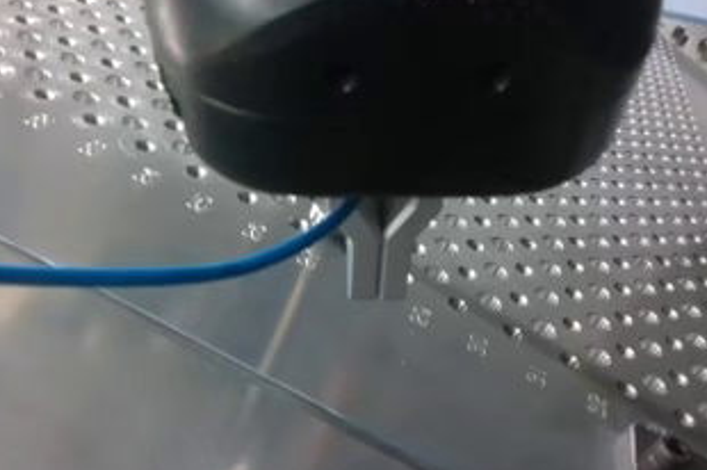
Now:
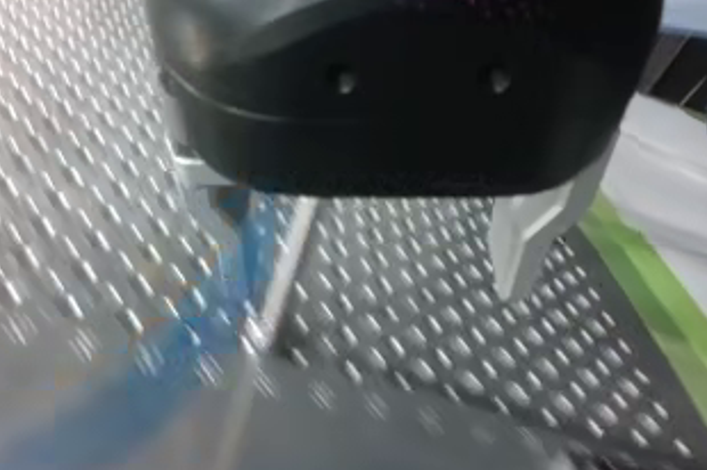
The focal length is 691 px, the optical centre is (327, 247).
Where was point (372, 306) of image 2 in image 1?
[462, 237]
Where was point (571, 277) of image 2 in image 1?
out of view
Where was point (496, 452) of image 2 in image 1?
[548, 406]
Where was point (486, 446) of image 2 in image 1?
[539, 396]
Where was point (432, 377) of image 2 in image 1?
[502, 316]
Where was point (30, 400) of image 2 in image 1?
[73, 205]
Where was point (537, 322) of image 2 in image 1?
[661, 308]
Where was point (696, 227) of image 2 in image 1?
out of view
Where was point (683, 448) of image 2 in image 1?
out of view
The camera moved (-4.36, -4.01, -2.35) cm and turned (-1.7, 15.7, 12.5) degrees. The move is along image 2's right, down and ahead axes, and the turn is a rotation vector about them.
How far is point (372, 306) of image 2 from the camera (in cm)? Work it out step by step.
Match in image 1: (462, 237)
Lens distortion: small
Without the rotation = (462, 237) rotated by (1.7, -15.7, -12.5) degrees = (265, 209)
Shift in x = 265 − 372 = -107 px
Pixels from centre = 265 − 327 = -62 px
Depth = (focal length × move right − pixels from centre × move ahead) / shift = (691 × (-4.36) − (-62) × (-2.35)) / (-107) = (-3012.76 − 145.7) / (-107) = -3158.46 / (-107) = 29.5 cm
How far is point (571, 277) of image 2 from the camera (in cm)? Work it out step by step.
Match in image 1: out of view, so can't triangulate
Estimated depth ≈ 37.3 cm
